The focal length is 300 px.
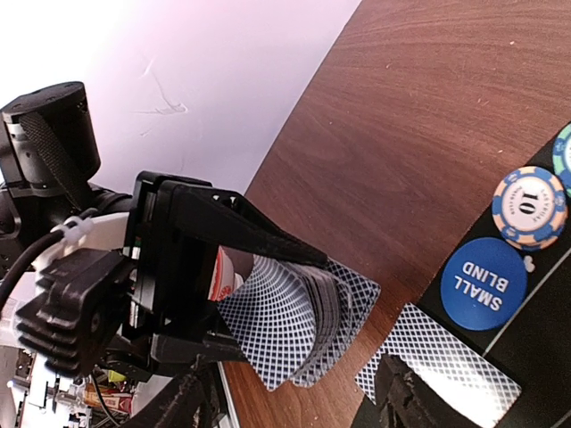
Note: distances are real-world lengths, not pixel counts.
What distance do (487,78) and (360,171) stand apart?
12.8 centimetres

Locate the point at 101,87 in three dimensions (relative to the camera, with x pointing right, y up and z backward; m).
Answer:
(-0.281, 0.185, -0.364)

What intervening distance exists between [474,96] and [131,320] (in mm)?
261

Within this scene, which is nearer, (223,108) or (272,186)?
(272,186)

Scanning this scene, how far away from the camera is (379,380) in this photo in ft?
0.303

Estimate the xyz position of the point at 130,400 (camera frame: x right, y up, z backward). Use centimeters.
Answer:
(-44.0, -52.2, -64.3)

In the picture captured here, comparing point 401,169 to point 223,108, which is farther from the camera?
point 223,108

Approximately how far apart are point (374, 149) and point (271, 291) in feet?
0.505

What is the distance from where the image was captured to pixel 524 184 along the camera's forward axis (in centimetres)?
12.0

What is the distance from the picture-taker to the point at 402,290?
176 millimetres

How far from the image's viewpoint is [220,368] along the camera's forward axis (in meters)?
0.322

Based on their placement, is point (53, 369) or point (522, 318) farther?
point (522, 318)

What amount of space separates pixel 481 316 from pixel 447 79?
17.3 centimetres

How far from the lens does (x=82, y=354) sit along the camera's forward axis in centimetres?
7.3

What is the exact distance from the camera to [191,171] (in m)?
0.475

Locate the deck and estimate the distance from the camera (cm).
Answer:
[294,321], 13.2 cm

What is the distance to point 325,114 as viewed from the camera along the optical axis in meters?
0.329

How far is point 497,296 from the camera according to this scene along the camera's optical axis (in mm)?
120
